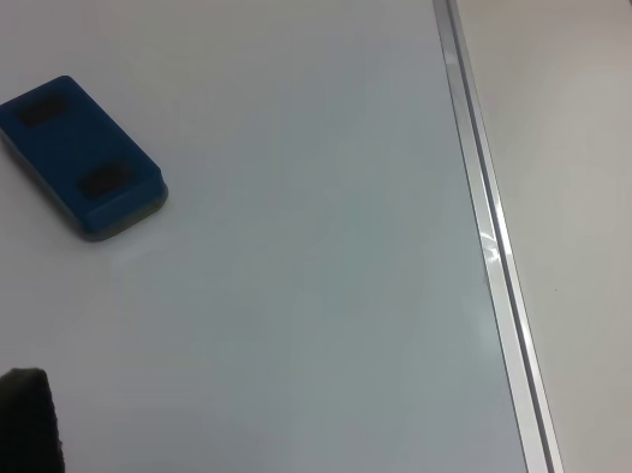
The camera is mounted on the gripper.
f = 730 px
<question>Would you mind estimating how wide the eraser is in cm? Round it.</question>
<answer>around 6 centimetres</answer>
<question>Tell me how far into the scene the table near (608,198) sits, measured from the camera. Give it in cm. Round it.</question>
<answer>around 46 centimetres</answer>
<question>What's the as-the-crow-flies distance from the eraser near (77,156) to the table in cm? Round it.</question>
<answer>around 32 centimetres</answer>
